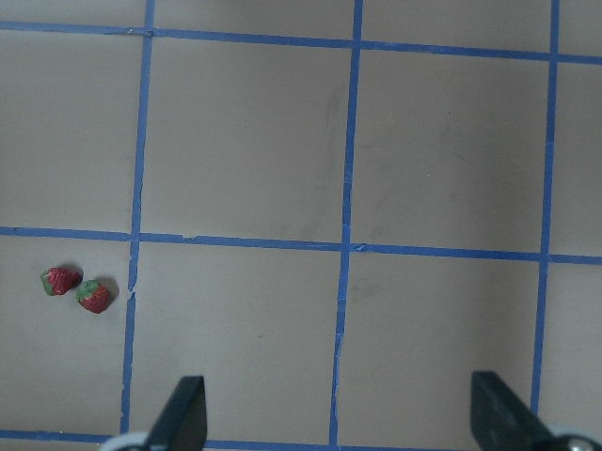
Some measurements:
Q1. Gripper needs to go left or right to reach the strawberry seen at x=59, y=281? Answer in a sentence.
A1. With respect to the fingers, the strawberry seen at x=59, y=281 is located on the left.

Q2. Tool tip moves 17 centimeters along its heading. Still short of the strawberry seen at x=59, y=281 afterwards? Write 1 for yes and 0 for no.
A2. 1

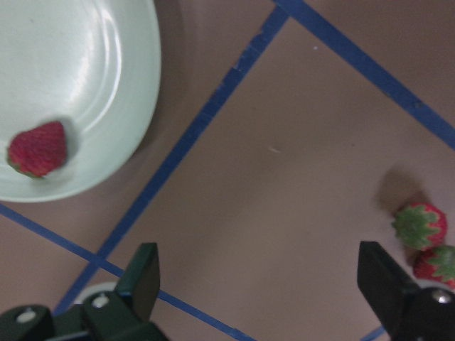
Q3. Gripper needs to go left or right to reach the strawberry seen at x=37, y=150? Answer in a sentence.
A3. With respect to the fingers, the strawberry seen at x=37, y=150 is located on the left.

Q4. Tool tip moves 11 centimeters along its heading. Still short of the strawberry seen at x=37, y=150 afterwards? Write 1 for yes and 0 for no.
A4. 0

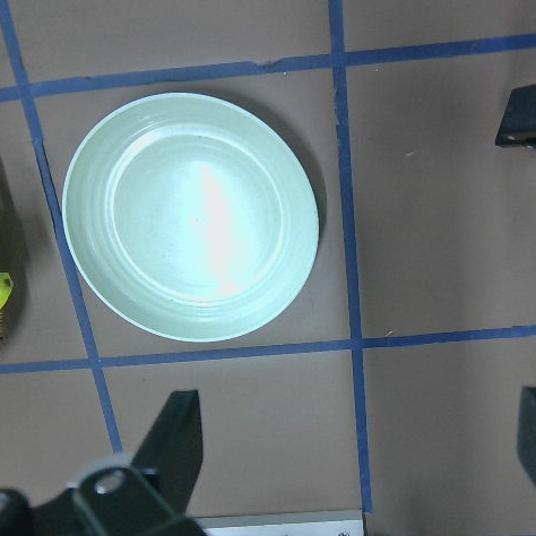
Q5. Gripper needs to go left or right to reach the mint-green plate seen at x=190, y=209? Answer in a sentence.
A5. With respect to the fingers, the mint-green plate is located on the left.

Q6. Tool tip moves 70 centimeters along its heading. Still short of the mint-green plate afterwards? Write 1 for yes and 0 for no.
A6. 0

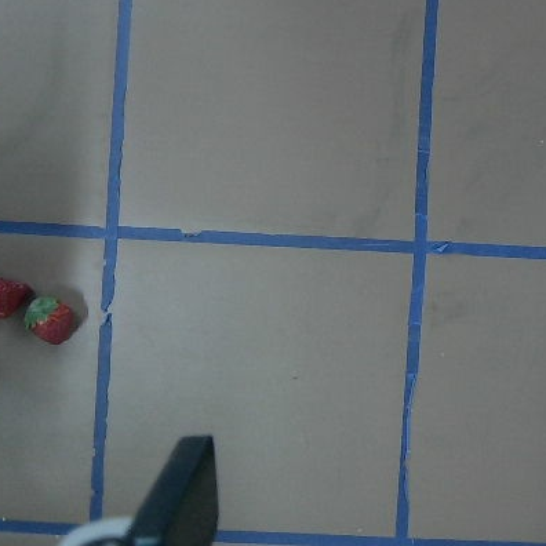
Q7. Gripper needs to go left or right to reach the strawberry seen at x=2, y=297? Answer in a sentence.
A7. With respect to the fingers, the strawberry seen at x=2, y=297 is located on the left.

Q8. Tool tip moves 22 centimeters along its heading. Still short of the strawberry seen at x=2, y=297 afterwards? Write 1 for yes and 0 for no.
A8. 1

